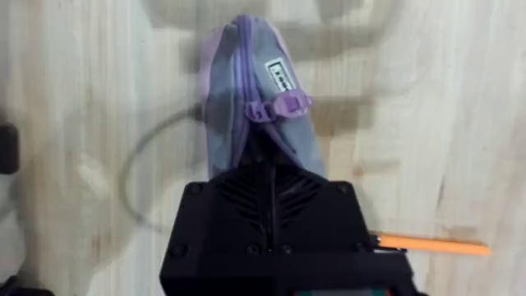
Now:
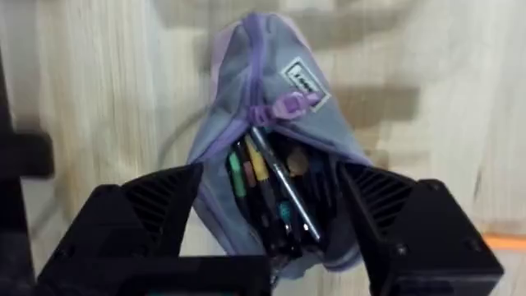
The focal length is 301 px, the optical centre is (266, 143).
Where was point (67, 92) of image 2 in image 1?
[41, 85]
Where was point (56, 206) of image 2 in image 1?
[17, 206]
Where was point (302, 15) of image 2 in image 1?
[285, 26]
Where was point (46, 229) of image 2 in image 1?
[2, 231]
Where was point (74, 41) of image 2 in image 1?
[53, 33]
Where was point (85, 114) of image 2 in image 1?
[58, 109]
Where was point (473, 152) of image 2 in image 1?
[438, 163]
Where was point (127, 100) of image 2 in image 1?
[106, 97]
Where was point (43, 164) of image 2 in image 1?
[6, 159]
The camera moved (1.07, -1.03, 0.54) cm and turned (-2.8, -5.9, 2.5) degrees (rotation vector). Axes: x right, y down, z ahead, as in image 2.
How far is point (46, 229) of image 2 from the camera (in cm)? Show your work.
Same point in image 1: (2, 231)
Lens distortion: small
Without the rotation = (2, 231) rotated by (2.8, 5.9, -2.5) degrees = (59, 219)
Shift in x = 59 - 46 = 13 px
Pixels from centre = 59 - 266 = -207 px
Depth = (focal length * move right - pixels from centre * move ahead) / shift = (301 * 1.07 - (-207) * 0.54) / 13 = (322.07 - (-111.78)) / 13 = 433.85 / 13 = 33.4 cm
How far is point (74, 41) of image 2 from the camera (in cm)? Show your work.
Same point in image 1: (53, 33)
Lens distortion: small
Without the rotation = (53, 33) rotated by (2.8, 5.9, -2.5) degrees = (89, 32)
Shift in x = 89 - 74 = 15 px
Pixels from centre = 89 - 266 = -177 px
Depth = (focal length * move right - pixels from centre * move ahead) / shift = (301 * 1.07 - (-177) * 0.54) / 15 = (322.07 - (-95.58)) / 15 = 417.65 / 15 = 27.8 cm
